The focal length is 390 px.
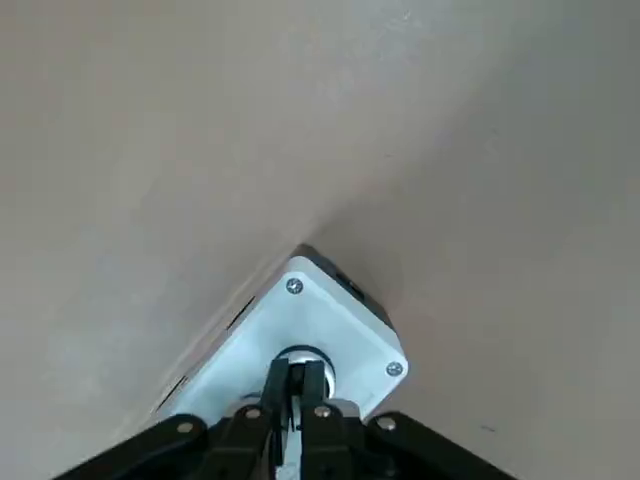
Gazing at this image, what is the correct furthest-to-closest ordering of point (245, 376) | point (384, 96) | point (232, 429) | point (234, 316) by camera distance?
point (234, 316) > point (384, 96) > point (245, 376) > point (232, 429)

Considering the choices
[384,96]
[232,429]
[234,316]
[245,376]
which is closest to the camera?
[232,429]

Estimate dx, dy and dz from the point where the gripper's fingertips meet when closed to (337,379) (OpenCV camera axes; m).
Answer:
(0.016, 0.005, 0.011)

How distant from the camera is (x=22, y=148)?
8.55 inches

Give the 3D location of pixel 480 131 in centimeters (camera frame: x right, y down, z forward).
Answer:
(8.9, -6.1, 21.5)

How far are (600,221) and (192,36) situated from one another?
0.827 ft

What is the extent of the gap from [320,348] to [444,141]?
0.133m

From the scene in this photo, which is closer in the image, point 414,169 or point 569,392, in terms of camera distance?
point 414,169

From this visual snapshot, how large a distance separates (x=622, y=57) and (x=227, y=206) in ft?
0.757

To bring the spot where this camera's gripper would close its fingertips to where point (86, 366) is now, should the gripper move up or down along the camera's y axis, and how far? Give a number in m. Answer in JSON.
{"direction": "down", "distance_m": 0.024}

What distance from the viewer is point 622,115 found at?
0.213 m

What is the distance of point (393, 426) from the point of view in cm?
10.0

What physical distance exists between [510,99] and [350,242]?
0.388 ft

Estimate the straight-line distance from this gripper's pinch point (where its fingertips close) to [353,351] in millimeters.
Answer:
25

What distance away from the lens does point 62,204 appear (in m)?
0.222

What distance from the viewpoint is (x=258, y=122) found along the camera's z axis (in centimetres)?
21.4

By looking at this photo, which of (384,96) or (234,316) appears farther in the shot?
(234,316)

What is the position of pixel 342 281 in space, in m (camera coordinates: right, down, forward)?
(0.012, 0.023, 0.222)

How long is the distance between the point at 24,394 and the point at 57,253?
3.80 inches

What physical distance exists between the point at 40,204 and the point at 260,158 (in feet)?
0.430

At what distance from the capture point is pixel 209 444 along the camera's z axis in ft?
0.337

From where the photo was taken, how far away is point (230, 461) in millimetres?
82

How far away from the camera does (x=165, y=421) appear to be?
105 millimetres

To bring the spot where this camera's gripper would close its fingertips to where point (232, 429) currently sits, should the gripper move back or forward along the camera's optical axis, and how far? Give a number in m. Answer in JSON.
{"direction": "back", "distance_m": 0.054}

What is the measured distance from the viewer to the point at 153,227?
225mm

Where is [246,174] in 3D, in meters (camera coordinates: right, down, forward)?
(-0.042, -0.038, 0.219)
